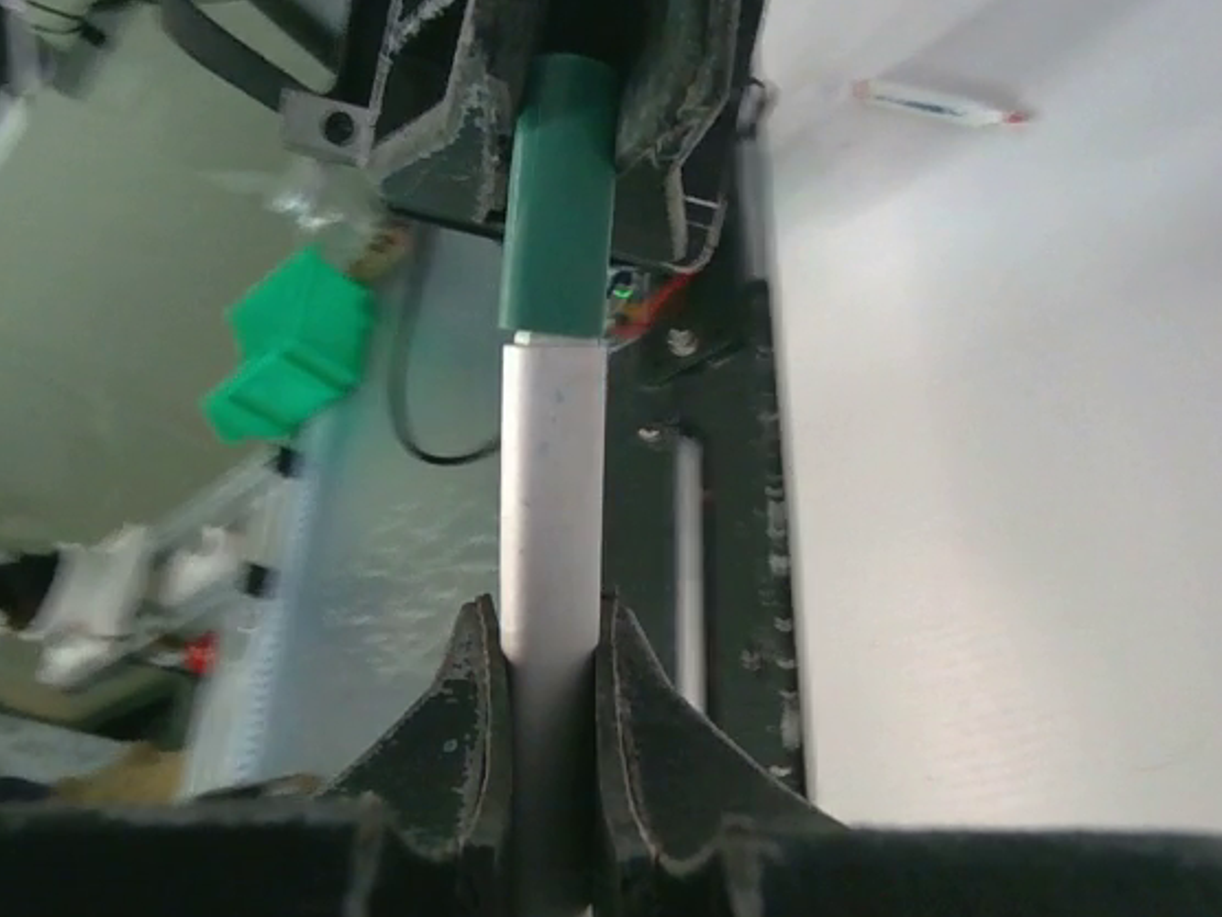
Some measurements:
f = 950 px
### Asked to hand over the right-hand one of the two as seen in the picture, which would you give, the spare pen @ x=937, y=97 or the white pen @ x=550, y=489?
the spare pen

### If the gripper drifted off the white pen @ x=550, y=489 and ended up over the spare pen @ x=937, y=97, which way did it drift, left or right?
right

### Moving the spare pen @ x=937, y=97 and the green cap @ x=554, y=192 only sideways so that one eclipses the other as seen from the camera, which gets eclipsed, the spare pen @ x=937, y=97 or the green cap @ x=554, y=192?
the spare pen

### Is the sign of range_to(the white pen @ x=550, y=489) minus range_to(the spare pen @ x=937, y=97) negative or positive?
negative

